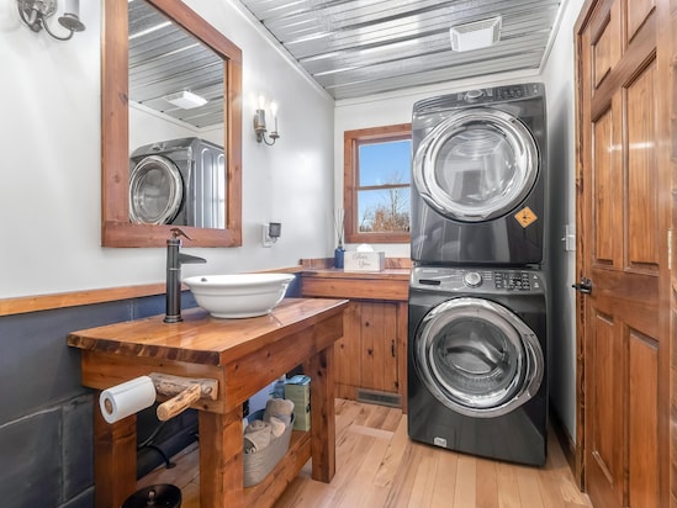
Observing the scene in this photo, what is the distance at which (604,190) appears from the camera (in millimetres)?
1240

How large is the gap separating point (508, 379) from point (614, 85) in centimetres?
135

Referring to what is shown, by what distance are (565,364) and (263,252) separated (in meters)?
1.85

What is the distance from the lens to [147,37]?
1.41 m

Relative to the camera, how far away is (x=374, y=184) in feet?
9.89

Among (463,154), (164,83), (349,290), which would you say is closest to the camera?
(164,83)

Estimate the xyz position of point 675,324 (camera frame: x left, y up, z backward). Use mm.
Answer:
(-787, -166, -735)

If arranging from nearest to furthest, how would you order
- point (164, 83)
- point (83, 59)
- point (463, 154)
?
point (83, 59)
point (164, 83)
point (463, 154)

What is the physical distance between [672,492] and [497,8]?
225 cm

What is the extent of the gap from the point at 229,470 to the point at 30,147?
1132mm

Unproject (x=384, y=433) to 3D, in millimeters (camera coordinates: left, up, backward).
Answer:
(-281, -1085, -1988)

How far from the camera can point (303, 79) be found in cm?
258

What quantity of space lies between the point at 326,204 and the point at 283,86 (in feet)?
3.26

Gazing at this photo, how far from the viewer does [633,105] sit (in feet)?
3.34

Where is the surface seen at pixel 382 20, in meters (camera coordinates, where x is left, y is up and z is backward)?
(-0.27, 1.40, -1.97)

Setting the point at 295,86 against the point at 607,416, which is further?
the point at 295,86

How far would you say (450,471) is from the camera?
64.0 inches

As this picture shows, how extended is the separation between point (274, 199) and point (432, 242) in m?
1.06

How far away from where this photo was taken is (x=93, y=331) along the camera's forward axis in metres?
1.13

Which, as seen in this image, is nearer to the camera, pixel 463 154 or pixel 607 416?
pixel 607 416

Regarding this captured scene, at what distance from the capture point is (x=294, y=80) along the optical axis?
2.46 metres

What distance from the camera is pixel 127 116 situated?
1.32 m

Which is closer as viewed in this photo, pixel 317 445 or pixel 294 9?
pixel 317 445
